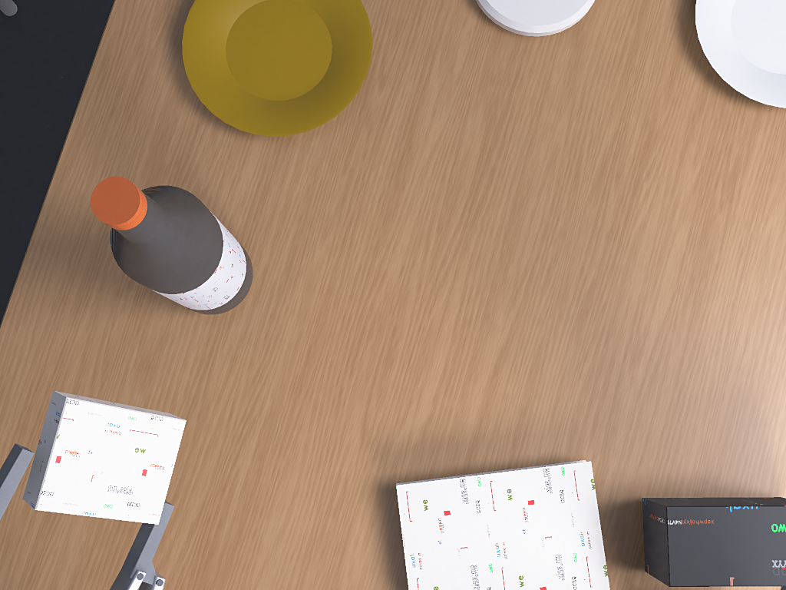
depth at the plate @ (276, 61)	88.5 cm
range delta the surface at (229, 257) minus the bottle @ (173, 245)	10.0 cm
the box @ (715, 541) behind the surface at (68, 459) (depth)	19.2 cm
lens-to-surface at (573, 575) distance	80.5 cm
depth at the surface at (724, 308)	85.8 cm
